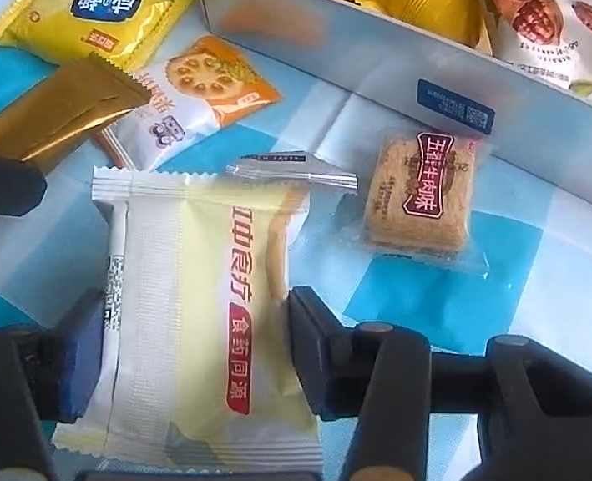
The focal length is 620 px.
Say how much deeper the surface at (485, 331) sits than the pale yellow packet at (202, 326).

62 millimeters

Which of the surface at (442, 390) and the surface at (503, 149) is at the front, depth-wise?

the surface at (442, 390)

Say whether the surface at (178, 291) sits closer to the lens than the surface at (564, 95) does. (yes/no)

yes

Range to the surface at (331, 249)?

220 millimeters

